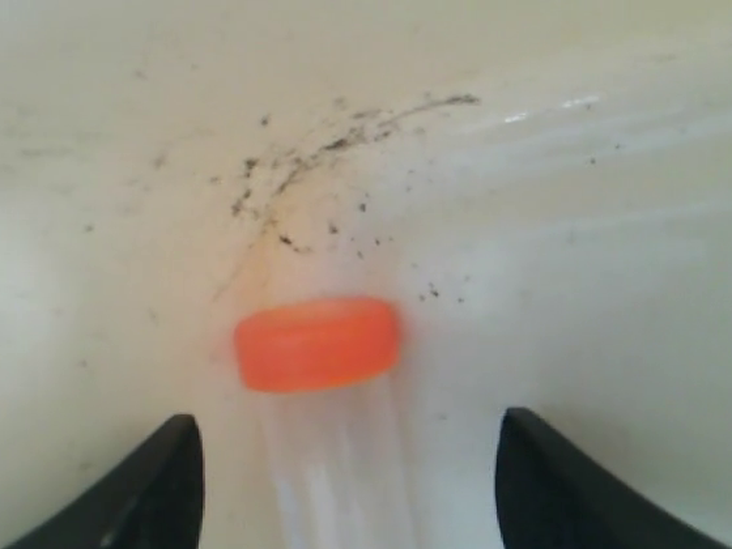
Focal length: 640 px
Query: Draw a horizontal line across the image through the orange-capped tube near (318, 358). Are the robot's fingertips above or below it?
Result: Below.
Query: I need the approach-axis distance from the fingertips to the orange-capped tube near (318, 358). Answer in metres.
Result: 0.006 m.
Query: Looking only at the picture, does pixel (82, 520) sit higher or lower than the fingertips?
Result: Lower.
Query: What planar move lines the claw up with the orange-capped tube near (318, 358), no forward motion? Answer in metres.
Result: 0.005 m to the left and 0.018 m up.
